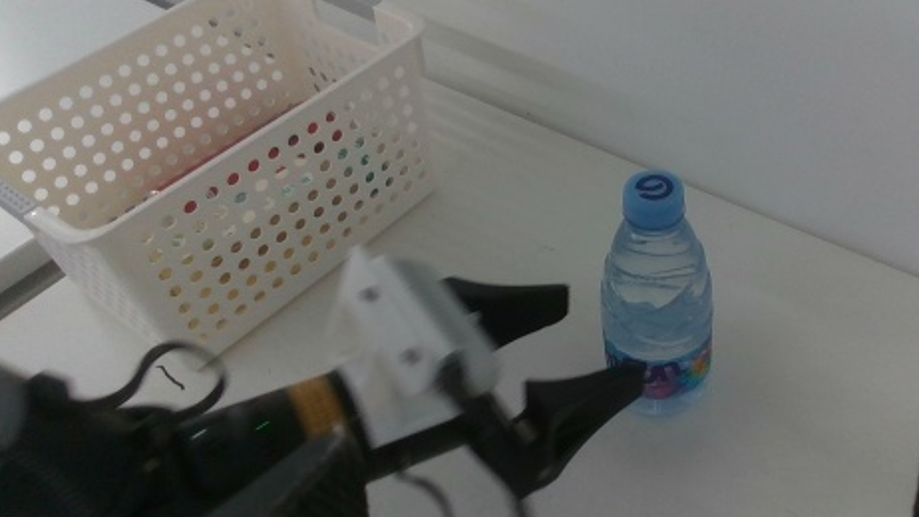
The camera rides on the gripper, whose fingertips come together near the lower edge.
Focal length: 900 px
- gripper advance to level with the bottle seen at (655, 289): 0.33 meters
